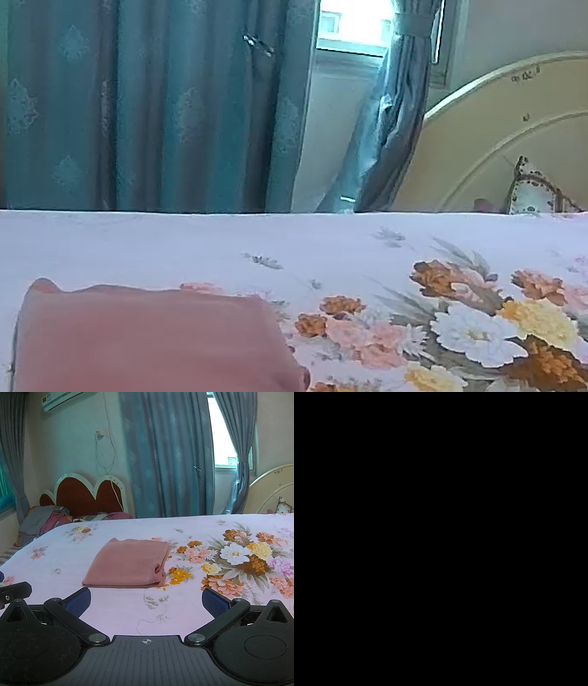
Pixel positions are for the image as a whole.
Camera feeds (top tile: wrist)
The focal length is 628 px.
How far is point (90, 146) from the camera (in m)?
1.684
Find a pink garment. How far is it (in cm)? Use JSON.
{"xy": [155, 377], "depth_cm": 53.9}
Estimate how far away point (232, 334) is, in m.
0.619
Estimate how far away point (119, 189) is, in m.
1.761
